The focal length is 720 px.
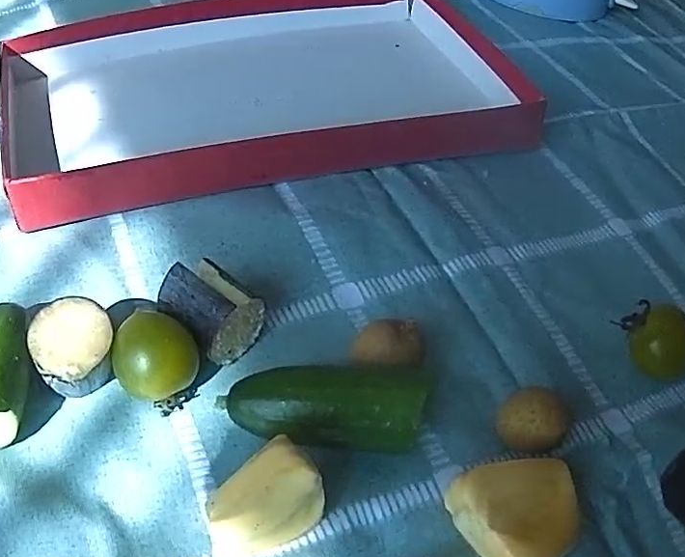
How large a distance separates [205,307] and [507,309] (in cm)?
14.7

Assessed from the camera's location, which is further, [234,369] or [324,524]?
[234,369]

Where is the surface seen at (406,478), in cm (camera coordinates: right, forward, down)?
(2.7, 27.3, 7.6)

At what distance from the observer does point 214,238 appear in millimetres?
358

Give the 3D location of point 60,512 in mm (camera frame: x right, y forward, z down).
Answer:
(-104, 242, 86)

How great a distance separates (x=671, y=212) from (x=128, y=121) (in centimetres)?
34.1

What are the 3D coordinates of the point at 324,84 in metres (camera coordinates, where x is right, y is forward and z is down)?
(-0.008, 0.469, -0.129)

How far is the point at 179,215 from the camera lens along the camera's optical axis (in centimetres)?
36.7

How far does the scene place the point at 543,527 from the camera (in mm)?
241

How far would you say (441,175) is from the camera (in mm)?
415

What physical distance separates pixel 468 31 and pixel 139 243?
28.4 cm

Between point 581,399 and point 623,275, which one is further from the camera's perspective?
point 623,275

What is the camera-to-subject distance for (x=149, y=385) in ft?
0.88

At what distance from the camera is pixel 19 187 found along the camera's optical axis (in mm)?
326

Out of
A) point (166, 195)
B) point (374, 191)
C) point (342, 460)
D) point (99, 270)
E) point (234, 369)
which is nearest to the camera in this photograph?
point (342, 460)

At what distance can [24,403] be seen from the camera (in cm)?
26.4

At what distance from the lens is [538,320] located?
0.34m

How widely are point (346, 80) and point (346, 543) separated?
1.050 feet

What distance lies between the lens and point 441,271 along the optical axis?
356 millimetres

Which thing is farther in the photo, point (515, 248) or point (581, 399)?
point (515, 248)

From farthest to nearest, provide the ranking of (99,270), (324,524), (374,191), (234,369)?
(374,191) → (99,270) → (234,369) → (324,524)

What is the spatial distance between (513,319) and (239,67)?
0.26 metres

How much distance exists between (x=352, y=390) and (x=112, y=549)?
0.346 ft
